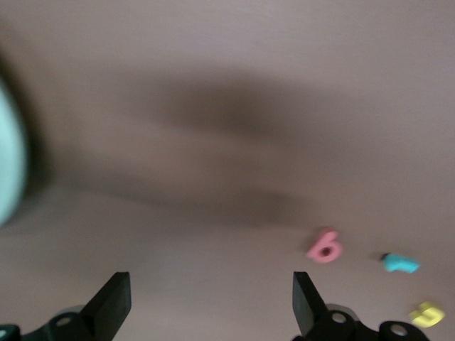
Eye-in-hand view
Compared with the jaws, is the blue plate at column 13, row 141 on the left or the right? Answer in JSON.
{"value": "left"}
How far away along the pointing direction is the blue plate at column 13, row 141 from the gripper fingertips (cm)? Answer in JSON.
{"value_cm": 3.7}
